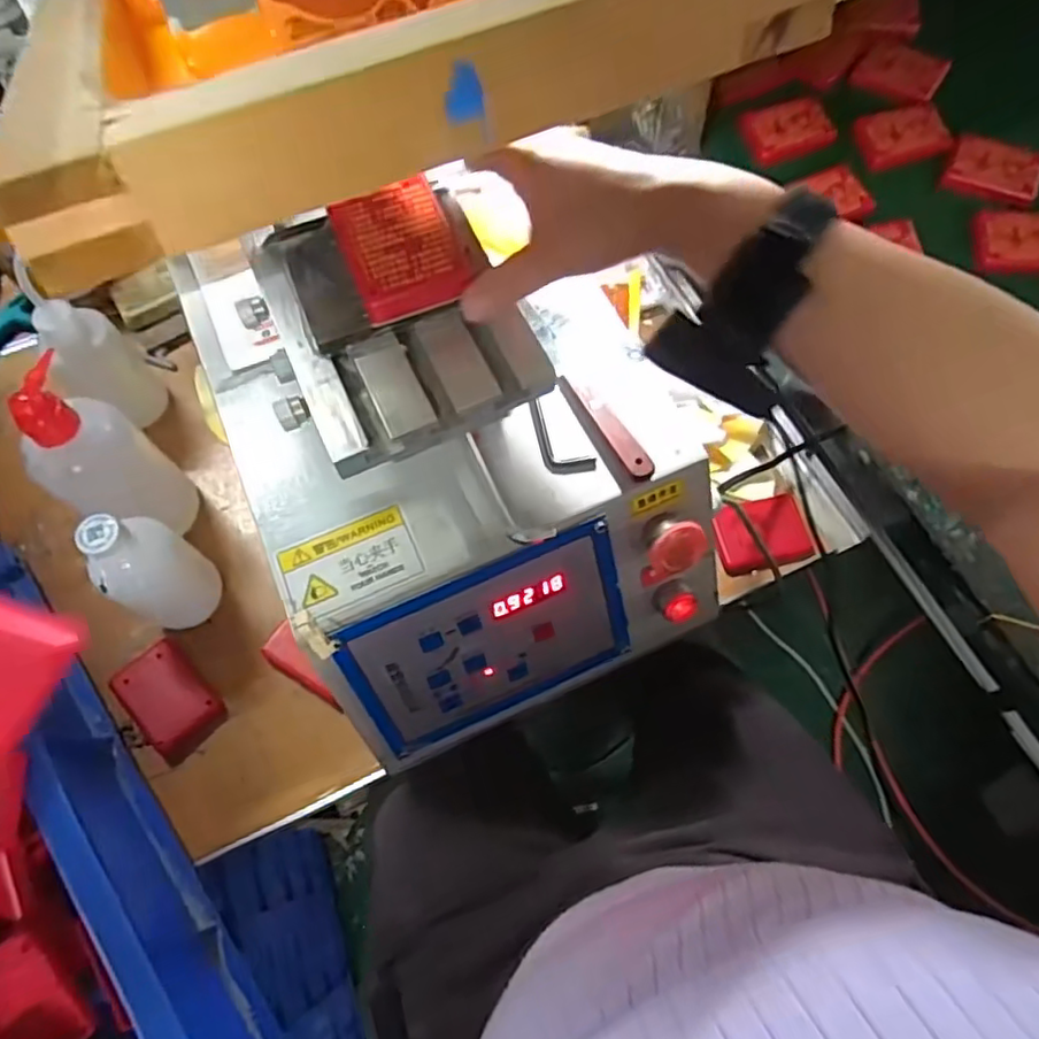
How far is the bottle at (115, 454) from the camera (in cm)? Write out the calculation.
Opposite edges: (17, 389), (185, 535)
Real size ≈ 17.4 cm
Apparent size = √((185 − 17)² + (535 − 389)²) = 223 px
Focal length ≈ 710 px
Distance = focal length × real size / apparent size = 710 × 17.4 / 223 = 55.4 cm
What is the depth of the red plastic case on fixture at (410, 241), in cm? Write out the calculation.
Opposite edges: (380, 189), (429, 311)
Real size ≈ 6.7 cm
Apparent size = √((429 − 380)² + (311 − 189)²) = 131 px
Distance = focal length × real size / apparent size = 710 × 6.7 / 131 = 36.3 cm
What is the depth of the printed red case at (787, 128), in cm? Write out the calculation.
Opposite edges: (745, 145), (829, 117)
Real size ≈ 8.4 cm
Apparent size = √((829 − 745)² + (145 − 117)²) = 89 px
Distance = focal length × real size / apparent size = 710 × 8.4 / 89 = 67.0 cm
